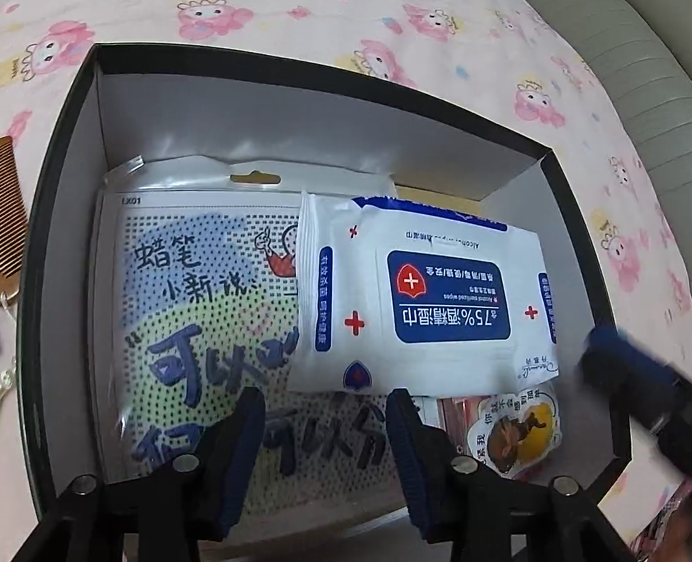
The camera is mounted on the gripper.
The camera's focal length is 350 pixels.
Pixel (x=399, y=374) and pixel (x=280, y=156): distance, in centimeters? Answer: roughly 13.6 centimeters
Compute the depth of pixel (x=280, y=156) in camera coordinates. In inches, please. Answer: That's 7.6 inches.
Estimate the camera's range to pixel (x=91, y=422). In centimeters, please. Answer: Estimated at 10.4 centimeters.
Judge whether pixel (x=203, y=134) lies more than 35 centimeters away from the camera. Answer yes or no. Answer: no
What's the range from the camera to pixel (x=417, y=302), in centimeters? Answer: Estimated at 16.4 centimeters.
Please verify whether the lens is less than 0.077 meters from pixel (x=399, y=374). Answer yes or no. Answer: no
